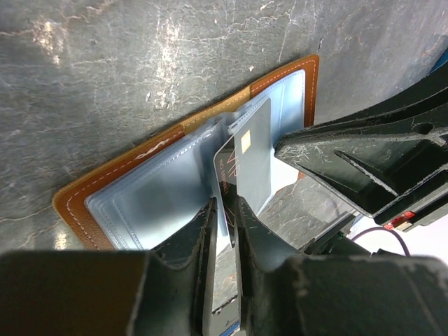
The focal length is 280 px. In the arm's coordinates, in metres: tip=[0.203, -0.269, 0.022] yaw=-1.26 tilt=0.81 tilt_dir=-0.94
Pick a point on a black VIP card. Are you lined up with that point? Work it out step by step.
Black VIP card: at (243, 159)
Going straight down, the gripper lands at: (220, 202)
Error right in the picture ≈ 0.019 m
Error up in the picture ≈ 0.019 m
Picture right, in the arm's axes = (cos(yaw), sin(yaw)) = (cos(-1.26), sin(-1.26)) = (0.306, -0.952)
Picture up, in the arm's axes = (-sin(yaw), cos(yaw)) = (0.952, 0.306)
Move = error right × picture right + error up × picture up = 0.019 × (0.306, -0.952) + 0.019 × (0.952, 0.306) = (0.024, -0.012) m
New position = tip + move = (0.203, -0.269) + (0.024, -0.012) = (0.227, -0.281) m
Length of the move = √(0.024² + (-0.012)²) = 0.027 m
Lined up (within 0.02 m)? 0.027 ≥ 0.02, so no
